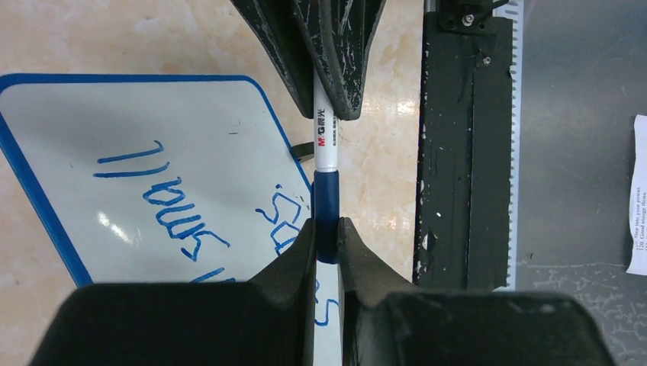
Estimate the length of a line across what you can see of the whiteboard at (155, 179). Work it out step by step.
True size ≈ 21.6 cm
Endpoints: (19, 179), (307, 179)
Size in the image = 307 − 19 = 288 px
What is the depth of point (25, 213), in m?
0.31
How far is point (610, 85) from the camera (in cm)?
43.6
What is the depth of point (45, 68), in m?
0.32
